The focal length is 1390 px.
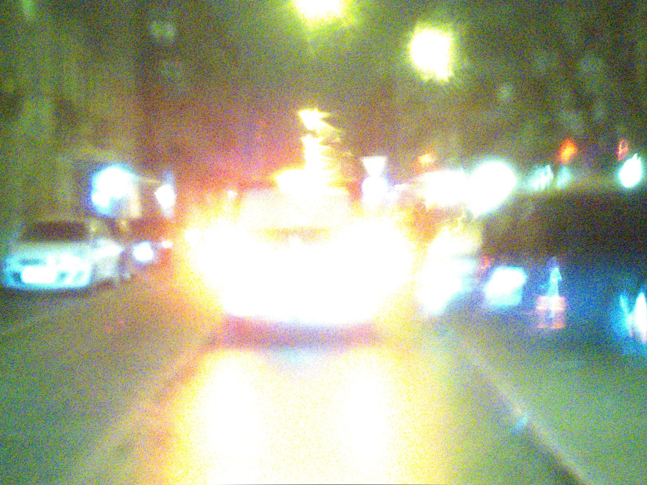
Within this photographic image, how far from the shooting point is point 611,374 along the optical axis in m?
13.6

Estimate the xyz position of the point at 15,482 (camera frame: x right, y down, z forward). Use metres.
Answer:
(-1.75, 1.36, 7.90)

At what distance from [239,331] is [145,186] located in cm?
4664

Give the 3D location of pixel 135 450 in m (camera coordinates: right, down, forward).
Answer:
(-1.21, 1.33, 8.91)

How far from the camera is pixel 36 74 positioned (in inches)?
1507

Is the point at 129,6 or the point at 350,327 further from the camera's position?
the point at 129,6

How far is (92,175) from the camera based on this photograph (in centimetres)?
4713

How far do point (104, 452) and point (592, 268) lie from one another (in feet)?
23.6

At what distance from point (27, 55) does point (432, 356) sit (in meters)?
25.3

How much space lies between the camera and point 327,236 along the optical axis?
15.9 m

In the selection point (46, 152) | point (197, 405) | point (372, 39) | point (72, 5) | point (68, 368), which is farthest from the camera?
point (372, 39)

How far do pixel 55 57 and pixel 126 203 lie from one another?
14.1 meters

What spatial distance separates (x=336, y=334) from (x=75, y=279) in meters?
10.3

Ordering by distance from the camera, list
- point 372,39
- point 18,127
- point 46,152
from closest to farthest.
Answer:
1. point 18,127
2. point 46,152
3. point 372,39

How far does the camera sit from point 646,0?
37634 millimetres

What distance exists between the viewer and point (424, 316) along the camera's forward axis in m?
20.5

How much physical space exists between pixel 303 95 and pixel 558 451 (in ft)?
138

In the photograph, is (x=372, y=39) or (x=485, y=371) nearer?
(x=485, y=371)

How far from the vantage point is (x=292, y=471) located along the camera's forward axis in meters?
8.17

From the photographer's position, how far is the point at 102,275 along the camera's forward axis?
2557 centimetres

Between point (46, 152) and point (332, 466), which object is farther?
point (46, 152)

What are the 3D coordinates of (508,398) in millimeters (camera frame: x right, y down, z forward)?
(1516, 1271, 11333)

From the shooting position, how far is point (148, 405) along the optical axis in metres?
10.8
